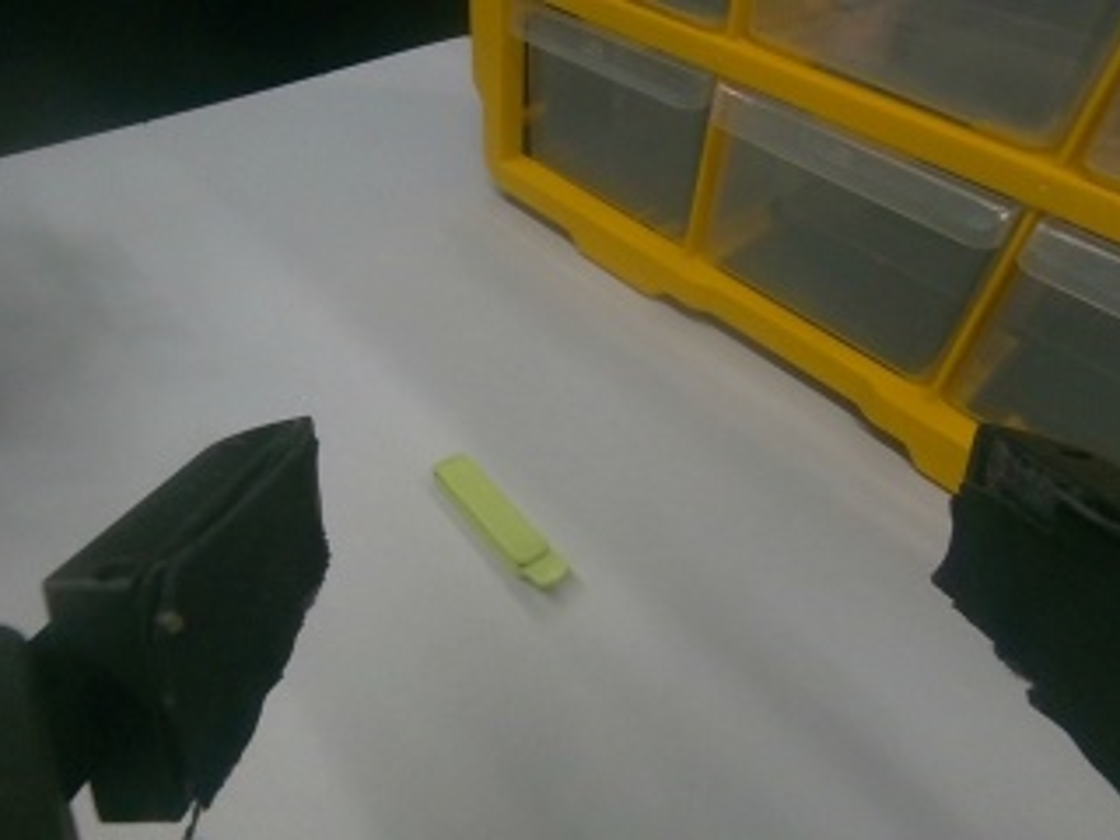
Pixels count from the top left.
(1) Now find how far the organiser near (852, 232) is from the small yellow-green stick near (502, 519). (Unit: centimetres)
Solution: distance from the small yellow-green stick near (502, 519) to the organiser near (852, 232) is roughly 16.6 cm
(2) Let me know the depth of the organiser near (852, 232). (Unit: centimetres)
Solution: From the lens, the organiser near (852, 232) is about 28.1 cm away.
(3) What depth does the camera see the small yellow-green stick at (centimetres)?
Solution: From the viewpoint of this photo, the small yellow-green stick is 25.9 cm away.
(4) how long the organiser near (852, 232) is (centimetres)?
Solution: Measured end to end, the organiser near (852, 232) is approximately 10.7 cm.
